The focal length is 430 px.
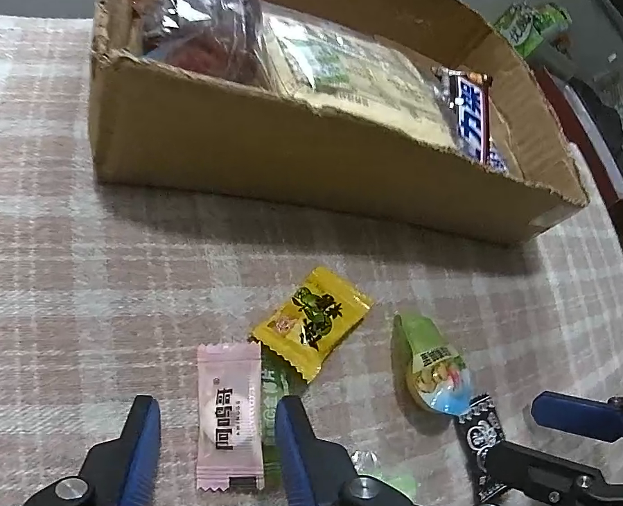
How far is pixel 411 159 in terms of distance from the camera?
5.93 inches

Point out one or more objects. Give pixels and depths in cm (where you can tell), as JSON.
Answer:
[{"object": "pink candy wrapper", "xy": [228, 425], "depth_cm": 12.5}, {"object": "yellow candy packet", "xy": [311, 321], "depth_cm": 15.3}, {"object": "green wrapper", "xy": [271, 392]}]

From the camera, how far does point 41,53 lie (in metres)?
0.159

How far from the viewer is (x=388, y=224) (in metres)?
0.208

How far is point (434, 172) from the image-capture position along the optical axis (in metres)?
0.160

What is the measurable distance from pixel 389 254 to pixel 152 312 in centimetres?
11.2

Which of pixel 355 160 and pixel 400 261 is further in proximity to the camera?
pixel 400 261

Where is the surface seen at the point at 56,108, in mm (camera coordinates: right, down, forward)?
(-104, -65, 151)

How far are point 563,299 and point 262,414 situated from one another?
0.246 metres

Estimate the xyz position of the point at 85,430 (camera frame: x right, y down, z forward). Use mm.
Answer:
(-68, 54, 109)

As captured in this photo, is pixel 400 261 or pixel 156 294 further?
pixel 400 261

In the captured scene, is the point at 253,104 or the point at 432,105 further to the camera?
the point at 432,105

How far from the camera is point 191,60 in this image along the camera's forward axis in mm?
119

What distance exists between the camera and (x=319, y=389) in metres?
0.154

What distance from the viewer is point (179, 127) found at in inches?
4.82

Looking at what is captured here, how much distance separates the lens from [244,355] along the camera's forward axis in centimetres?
13.7

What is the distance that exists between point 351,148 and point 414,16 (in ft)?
0.649

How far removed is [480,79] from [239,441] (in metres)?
0.223
